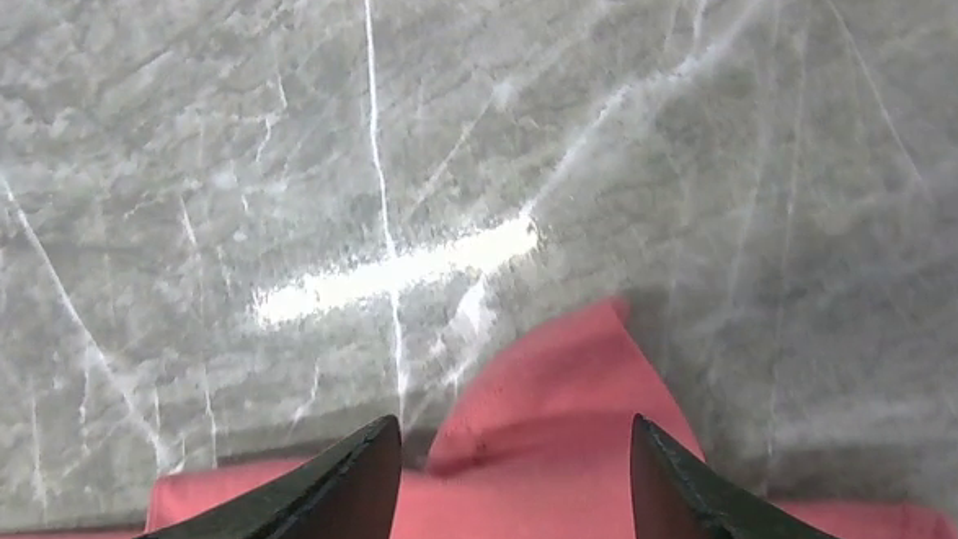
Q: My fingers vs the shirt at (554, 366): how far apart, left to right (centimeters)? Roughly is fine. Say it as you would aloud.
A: right by one centimetre
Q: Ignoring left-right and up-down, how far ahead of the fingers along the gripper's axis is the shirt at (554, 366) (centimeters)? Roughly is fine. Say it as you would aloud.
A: four centimetres
